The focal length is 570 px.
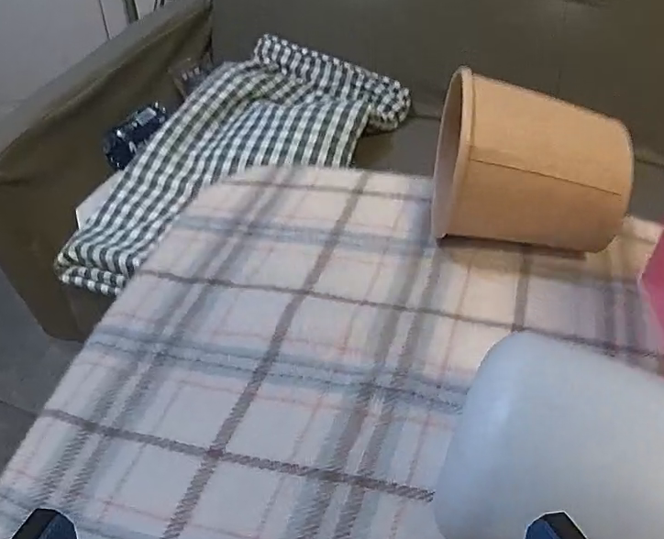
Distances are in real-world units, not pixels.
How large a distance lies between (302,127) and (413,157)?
0.537 ft

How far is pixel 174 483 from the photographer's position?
0.617 ft

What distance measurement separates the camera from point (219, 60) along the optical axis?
0.97 m

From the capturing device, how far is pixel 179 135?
71.6cm

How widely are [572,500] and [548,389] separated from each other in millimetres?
29

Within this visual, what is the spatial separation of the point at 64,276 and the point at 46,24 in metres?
0.94

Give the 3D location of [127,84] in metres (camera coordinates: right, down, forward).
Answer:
(-0.307, -0.295, 0.804)

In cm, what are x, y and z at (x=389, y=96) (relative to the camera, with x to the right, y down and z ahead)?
(8.9, -26.9, 84.6)

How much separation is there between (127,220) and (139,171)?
0.248ft

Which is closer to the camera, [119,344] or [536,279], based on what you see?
[119,344]

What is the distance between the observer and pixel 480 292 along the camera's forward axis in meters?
0.26

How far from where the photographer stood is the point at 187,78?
907mm

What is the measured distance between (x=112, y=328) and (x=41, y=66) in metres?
1.35

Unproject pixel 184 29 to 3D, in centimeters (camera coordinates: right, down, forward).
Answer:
(-24.7, -42.8, 90.6)

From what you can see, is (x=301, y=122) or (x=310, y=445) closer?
(x=310, y=445)

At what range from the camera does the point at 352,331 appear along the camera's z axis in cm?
24.6

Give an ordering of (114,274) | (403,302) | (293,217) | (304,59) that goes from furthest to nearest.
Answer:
(304,59), (114,274), (293,217), (403,302)

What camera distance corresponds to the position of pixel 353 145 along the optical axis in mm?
725

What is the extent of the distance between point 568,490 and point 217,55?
38.95 inches

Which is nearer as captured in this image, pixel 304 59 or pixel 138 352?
pixel 138 352

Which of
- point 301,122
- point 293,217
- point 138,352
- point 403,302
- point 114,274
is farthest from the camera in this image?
point 301,122

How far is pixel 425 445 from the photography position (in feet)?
0.66

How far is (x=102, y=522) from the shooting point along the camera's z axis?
17.4 centimetres
